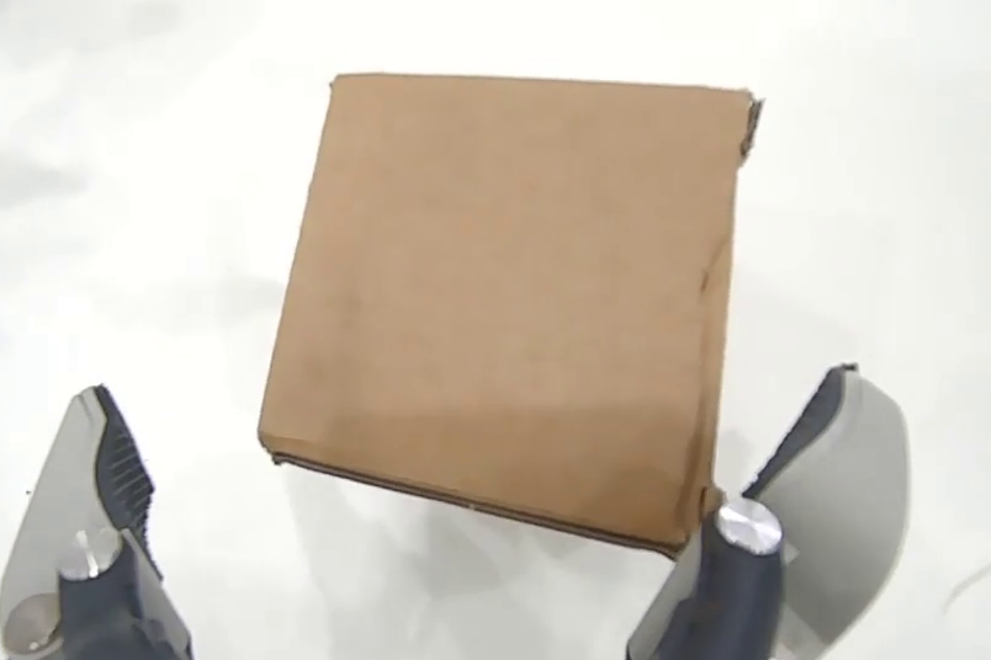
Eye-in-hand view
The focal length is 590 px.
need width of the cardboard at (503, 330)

Roughly 77 mm.

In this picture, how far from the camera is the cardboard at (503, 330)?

Roughly 99 mm.

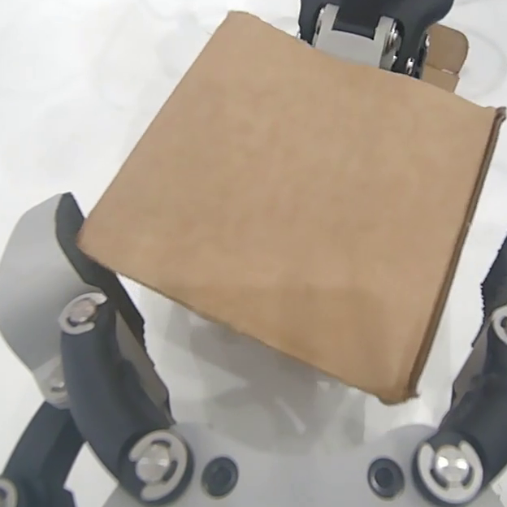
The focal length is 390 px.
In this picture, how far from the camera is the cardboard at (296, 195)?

Roughly 97 mm.

